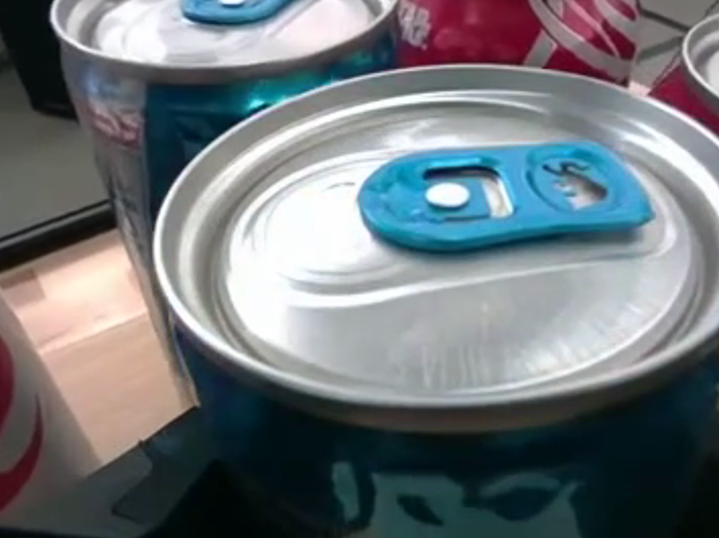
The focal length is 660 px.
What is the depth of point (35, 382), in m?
0.12
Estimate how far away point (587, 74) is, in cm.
13.6
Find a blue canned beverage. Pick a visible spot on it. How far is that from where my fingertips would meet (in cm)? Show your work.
Where the fingertips would meet: pixel (446, 393), depth ≈ 11.0 cm
Blue canned beverage: pixel (464, 240), depth ≈ 6.7 cm
Ahead = object depth - fingertip depth = 6.7 - 11.0 = -4.3 cm
Right of the fingertips ≈ -0.2 cm
Down from the fingertips ≈ -2.3 cm
Total distance = sqrt(ahead^2 + right^2 + down^2) = sqrt((-4.3)^2 + (-0.2)^2 + (-2.3)^2) = 4.9 cm
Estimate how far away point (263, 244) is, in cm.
7.3
